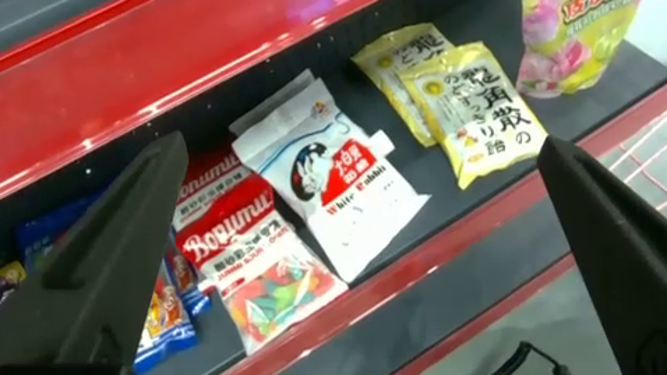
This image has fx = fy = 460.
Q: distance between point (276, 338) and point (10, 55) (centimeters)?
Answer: The real-world distance between point (276, 338) and point (10, 55) is approximately 41.4 centimeters.
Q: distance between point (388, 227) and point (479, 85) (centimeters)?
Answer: The real-world distance between point (388, 227) and point (479, 85) is approximately 22.7 centimeters.
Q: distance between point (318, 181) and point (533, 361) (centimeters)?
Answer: The real-world distance between point (318, 181) and point (533, 361) is approximately 64.8 centimeters.
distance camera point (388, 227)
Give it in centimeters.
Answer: From the viewpoint of this photo, point (388, 227) is 52.8 centimeters away.
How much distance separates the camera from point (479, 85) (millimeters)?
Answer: Along the camera's viewing axis, point (479, 85) is 593 millimeters out.
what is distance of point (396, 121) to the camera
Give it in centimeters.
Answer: The distance from the camera to point (396, 121) is 60.9 centimeters.
